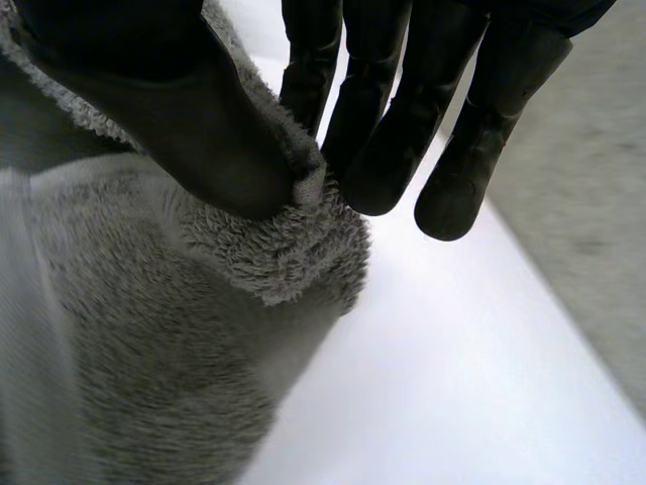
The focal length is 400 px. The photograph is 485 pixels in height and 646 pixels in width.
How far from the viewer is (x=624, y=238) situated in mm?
471

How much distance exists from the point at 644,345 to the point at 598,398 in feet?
0.28

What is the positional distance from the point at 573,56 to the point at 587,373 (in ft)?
1.27

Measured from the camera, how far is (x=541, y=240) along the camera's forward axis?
537 millimetres

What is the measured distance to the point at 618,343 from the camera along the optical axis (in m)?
0.49

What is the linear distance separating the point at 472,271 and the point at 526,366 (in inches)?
4.72

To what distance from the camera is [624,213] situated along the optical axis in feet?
1.54

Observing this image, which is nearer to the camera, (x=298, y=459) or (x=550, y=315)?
(x=298, y=459)

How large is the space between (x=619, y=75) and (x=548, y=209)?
171mm

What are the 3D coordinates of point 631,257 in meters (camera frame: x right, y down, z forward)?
(0.372, 0.021, 0.469)

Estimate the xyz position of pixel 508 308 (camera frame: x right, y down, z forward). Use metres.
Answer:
(0.227, 0.084, 0.477)

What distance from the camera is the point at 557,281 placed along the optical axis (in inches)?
20.77

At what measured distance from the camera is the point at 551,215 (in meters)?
0.52

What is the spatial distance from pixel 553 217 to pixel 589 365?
0.19 m

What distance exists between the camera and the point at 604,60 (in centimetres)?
46.4

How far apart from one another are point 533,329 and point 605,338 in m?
0.11

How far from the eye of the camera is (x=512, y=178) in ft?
1.81

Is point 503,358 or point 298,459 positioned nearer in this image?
point 298,459

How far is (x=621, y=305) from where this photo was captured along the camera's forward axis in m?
0.48

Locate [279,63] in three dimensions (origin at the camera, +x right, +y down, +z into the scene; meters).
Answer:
(-0.049, -0.215, 0.485)

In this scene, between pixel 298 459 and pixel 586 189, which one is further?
pixel 586 189
